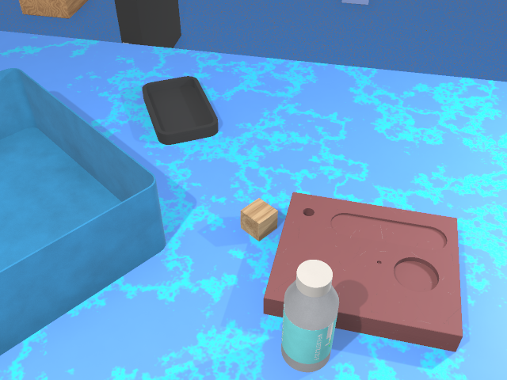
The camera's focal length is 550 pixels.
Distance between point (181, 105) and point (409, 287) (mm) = 453
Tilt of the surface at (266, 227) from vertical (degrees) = 0
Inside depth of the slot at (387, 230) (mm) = 3
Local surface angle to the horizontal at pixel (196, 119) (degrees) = 0
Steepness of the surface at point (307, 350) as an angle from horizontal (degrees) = 90
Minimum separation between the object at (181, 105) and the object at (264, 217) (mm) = 175
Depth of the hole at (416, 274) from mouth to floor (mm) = 6
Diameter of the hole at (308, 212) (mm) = 13
